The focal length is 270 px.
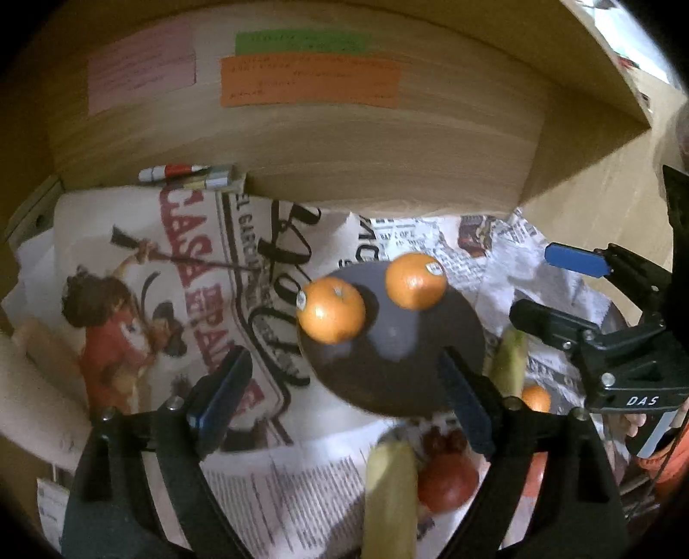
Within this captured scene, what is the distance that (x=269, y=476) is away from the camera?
0.152 m

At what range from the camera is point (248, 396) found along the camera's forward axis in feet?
0.671

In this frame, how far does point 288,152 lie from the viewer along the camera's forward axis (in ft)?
0.943

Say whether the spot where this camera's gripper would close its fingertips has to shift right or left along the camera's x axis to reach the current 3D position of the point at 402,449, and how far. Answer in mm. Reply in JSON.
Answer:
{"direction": "right", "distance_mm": 41}

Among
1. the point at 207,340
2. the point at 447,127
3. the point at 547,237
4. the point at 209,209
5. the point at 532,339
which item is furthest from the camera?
the point at 547,237

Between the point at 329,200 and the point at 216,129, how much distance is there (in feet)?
0.576

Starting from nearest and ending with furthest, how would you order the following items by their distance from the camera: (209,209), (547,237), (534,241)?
(209,209), (547,237), (534,241)

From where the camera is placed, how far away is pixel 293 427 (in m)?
0.189

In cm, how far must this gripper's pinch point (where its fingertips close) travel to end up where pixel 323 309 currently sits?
9.0

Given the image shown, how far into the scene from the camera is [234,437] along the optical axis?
17.2 cm

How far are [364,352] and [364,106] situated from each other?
0.278m

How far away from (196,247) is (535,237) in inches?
21.38

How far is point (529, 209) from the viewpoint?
415 mm

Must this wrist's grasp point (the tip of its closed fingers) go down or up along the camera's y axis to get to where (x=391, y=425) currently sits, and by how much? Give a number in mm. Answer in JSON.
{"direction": "down", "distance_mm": 90}

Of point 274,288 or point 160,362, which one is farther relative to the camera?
point 274,288

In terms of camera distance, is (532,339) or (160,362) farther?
(532,339)

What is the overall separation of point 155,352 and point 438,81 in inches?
17.85

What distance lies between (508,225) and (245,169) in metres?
0.477

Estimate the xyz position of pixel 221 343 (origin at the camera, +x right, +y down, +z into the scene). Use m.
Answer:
(-0.122, 0.066, 0.239)

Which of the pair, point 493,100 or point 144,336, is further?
point 493,100

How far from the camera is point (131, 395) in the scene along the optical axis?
0.161 m

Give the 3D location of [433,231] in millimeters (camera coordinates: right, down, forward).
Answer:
(147, -76, 417)

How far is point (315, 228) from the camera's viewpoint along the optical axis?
289 millimetres

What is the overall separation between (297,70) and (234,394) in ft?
0.985

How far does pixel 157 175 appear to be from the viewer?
0.228 meters

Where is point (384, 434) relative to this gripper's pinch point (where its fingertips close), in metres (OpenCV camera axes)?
(0.034, 0.096, 0.060)

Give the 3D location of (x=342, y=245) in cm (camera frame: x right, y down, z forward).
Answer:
(-0.2, -4.1, 33.8)
